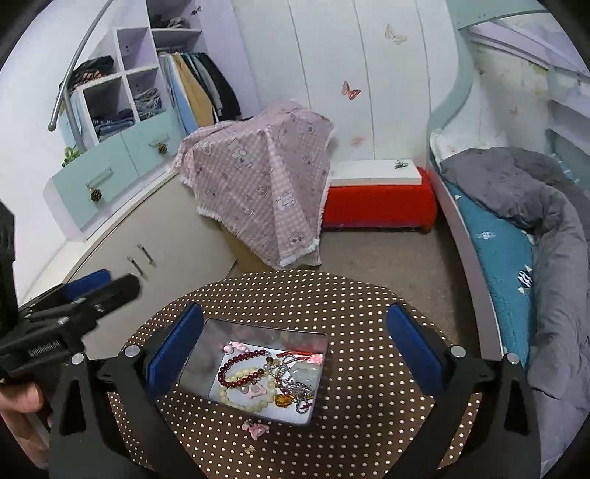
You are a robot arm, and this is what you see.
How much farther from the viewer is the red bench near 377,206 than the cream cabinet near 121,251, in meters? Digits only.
0.614

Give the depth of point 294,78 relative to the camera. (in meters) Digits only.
1.197

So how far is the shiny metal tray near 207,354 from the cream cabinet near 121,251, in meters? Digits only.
0.695

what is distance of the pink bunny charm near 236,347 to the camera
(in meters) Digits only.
0.271

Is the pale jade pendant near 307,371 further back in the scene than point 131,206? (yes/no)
No

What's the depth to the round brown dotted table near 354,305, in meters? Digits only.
0.291

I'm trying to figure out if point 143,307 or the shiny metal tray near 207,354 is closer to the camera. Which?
shiny metal tray near 207,354

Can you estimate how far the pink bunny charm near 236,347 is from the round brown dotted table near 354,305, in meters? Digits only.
0.167

